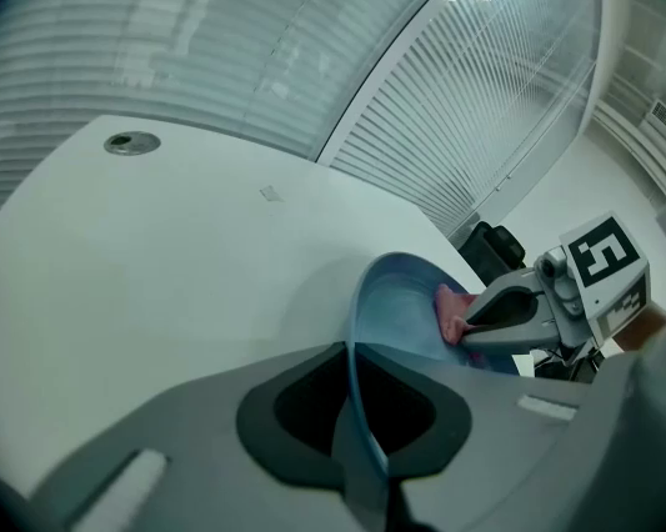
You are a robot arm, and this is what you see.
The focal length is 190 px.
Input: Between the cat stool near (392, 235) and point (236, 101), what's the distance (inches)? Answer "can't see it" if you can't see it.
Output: can't see it
Input: Give a pixel on the cloth, and its distance along the optical axis in inches. Answer "can't see it" if you can't see it.
Output: (449, 312), 7.3 inches
